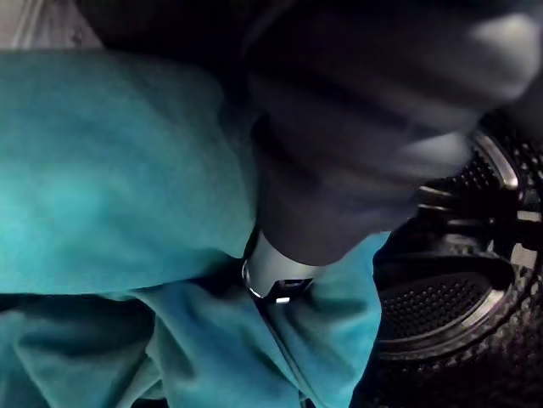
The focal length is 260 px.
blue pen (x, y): not in the image
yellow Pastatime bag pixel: not in view
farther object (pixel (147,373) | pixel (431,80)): pixel (147,373)
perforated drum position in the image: (442,314)
